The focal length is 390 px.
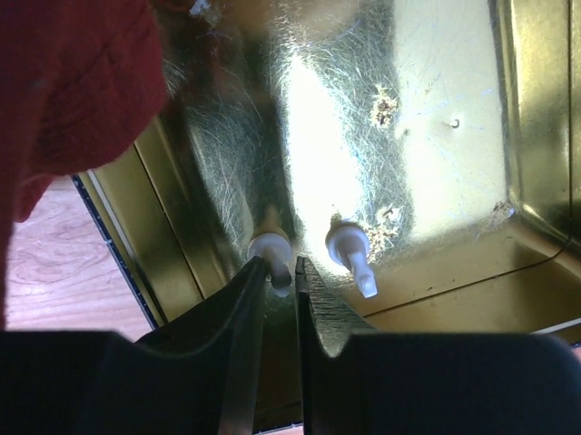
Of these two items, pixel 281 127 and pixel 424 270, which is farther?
pixel 424 270

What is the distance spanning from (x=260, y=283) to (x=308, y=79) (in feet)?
0.25

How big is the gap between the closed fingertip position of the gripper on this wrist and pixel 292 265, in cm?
2.0

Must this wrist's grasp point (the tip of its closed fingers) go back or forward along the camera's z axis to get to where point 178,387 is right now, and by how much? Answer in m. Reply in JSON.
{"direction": "back", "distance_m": 0.100}

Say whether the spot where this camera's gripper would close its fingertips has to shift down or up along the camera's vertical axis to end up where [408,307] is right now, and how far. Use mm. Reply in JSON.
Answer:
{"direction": "down", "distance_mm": 23}

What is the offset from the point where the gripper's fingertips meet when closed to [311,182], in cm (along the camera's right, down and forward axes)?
(1.2, -3.3, 0.9)

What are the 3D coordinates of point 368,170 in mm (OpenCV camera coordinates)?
(32, -19, 159)

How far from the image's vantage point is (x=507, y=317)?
0.515ft

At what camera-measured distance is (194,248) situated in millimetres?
165

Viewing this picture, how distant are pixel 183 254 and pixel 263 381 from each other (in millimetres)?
61

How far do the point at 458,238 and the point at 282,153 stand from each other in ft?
0.29

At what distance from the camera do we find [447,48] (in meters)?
0.14

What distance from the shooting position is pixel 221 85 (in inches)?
5.60

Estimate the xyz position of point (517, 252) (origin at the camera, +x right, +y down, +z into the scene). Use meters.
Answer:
(0.105, 0.016, 0.178)

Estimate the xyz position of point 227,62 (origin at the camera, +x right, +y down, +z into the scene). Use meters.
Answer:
(-0.023, -0.056, 0.139)

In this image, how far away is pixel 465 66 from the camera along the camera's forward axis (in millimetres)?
147

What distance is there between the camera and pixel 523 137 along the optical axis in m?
0.16

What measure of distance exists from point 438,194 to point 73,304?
16.6cm

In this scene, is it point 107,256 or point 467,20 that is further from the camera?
point 107,256

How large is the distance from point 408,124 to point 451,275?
0.07 m

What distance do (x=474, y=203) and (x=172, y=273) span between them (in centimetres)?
12.9

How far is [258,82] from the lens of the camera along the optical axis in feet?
0.47

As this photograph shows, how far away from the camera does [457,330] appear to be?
166mm

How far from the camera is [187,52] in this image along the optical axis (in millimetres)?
137
